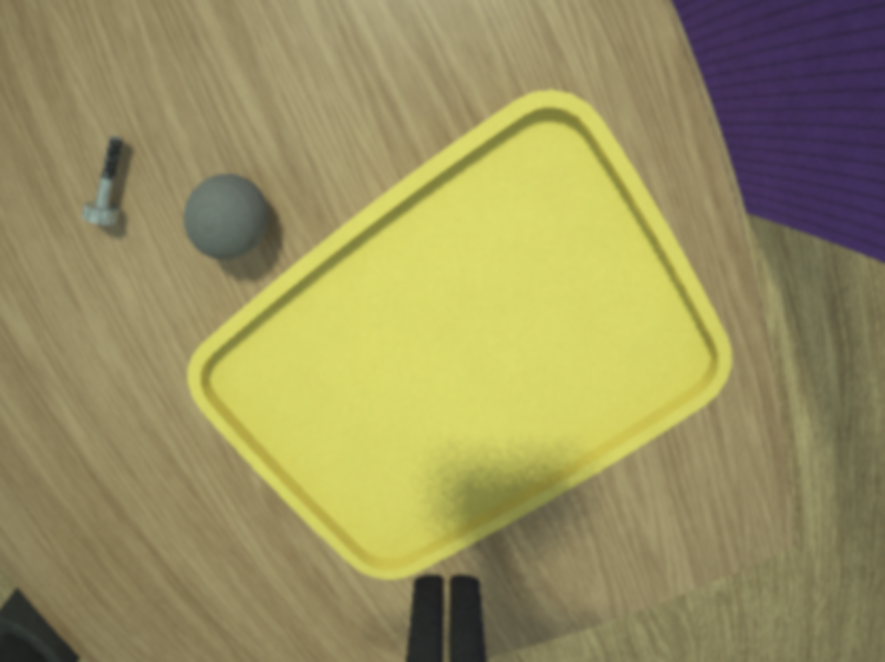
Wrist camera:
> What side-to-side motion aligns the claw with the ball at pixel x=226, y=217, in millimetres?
It comes to 90 millimetres to the left.
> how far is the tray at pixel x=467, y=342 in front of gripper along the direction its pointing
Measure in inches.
Something like 6.2 inches.
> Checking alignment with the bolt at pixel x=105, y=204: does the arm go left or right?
The bolt at pixel x=105, y=204? left.
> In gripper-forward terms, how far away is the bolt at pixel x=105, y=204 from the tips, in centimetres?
15.6 centimetres ahead.
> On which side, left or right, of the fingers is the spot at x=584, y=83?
right
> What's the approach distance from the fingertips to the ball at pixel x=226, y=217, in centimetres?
12.9 centimetres more.
